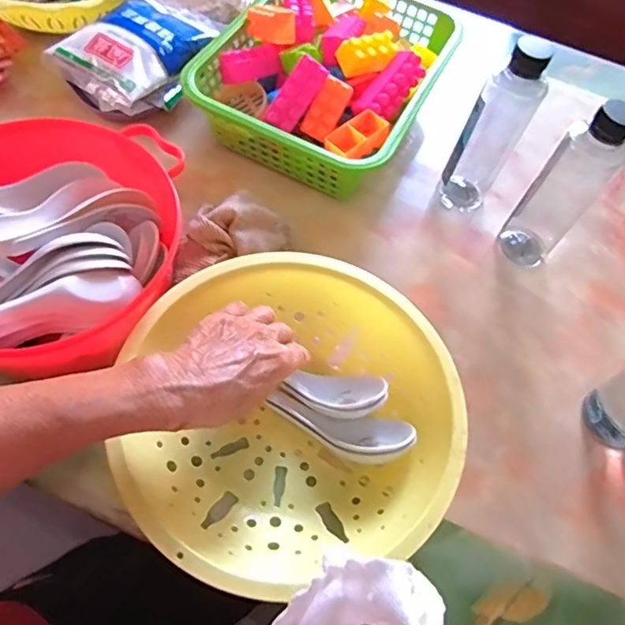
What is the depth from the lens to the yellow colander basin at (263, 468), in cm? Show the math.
Edge pixels: (104, 444), (467, 444)
Physical span across the line of sight: about 28.2 cm
Span in pixels = 467 - 104 = 363 px
Focal length: about 550 px
Depth = focal length * physical span / span in pixels = 550 * 28.2 / 363 = 42.7 cm
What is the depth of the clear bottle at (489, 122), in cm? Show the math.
Edge pixels: (544, 40), (445, 208)
Physical span across the line of sight: about 18.8 cm
Span in pixels = sqrt((544 - 445)^2 + (208 - 40)^2) = 195 px
Depth = focal length * physical span / span in pixels = 550 * 18.8 / 195 = 53.0 cm
